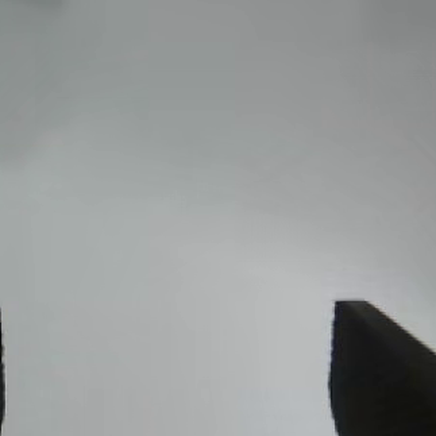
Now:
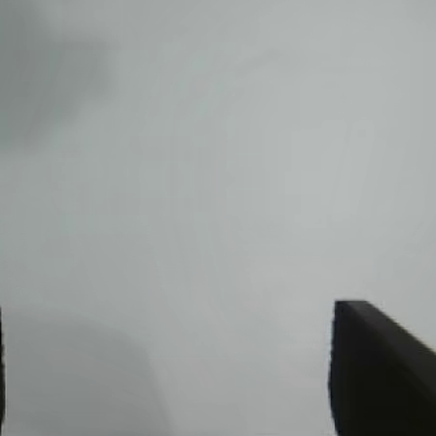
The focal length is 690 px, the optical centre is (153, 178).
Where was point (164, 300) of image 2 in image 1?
out of view
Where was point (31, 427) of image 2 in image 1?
out of view
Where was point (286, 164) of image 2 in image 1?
out of view
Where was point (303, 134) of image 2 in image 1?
out of view
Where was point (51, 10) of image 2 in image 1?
out of view
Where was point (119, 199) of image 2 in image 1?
out of view
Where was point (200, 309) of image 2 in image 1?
out of view
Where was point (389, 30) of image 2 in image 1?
out of view
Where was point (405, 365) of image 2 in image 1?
on the gripper
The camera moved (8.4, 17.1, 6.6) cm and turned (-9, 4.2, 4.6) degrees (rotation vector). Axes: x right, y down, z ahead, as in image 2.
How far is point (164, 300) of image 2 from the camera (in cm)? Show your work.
In image 1: out of view, so can't triangulate
Estimated depth ≈ 29.6 cm
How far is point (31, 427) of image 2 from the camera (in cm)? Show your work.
In image 1: out of view, so can't triangulate
Estimated depth ≈ 30.7 cm
